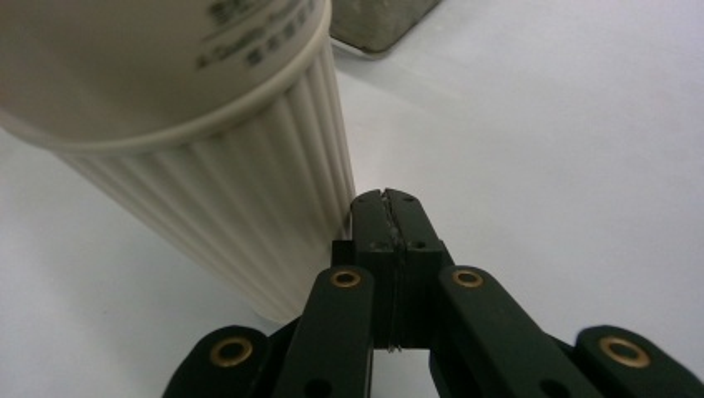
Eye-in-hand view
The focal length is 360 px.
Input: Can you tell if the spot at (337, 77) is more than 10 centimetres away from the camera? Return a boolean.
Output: true
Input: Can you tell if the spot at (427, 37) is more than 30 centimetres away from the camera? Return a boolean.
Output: false
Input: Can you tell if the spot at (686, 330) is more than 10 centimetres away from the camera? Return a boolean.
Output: true
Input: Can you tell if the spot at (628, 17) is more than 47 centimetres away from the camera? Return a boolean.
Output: false
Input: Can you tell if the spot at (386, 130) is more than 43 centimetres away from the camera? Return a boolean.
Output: false
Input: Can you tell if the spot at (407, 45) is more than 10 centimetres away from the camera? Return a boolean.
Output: true
